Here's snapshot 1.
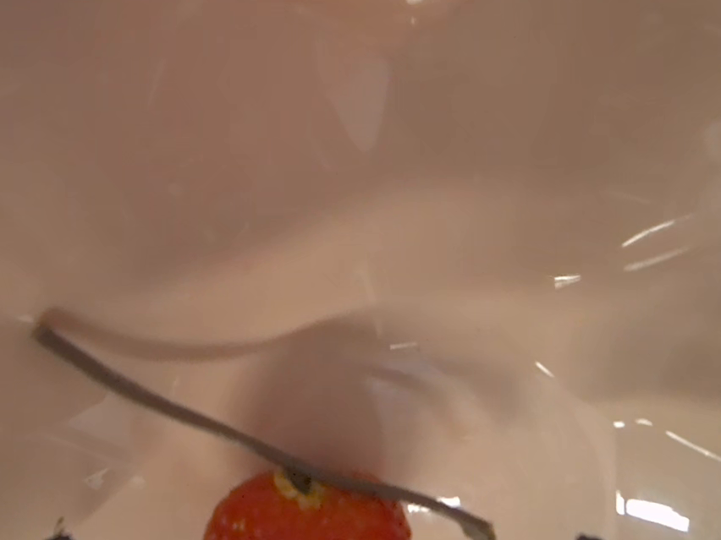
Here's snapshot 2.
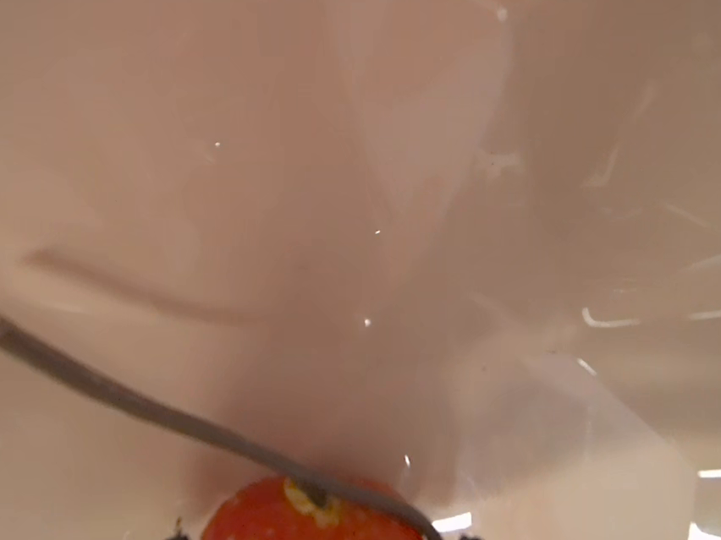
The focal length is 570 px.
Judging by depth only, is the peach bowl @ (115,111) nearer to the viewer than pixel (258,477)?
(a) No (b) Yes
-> b
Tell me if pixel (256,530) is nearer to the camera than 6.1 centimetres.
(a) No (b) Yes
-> a
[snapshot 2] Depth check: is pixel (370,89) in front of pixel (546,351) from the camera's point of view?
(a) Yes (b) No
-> a
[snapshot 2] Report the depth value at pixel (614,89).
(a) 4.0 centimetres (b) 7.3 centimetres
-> b
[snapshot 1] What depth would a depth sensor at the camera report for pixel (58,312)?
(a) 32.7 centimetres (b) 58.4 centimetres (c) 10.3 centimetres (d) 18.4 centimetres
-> c
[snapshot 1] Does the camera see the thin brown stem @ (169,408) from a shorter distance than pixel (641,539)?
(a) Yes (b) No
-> a
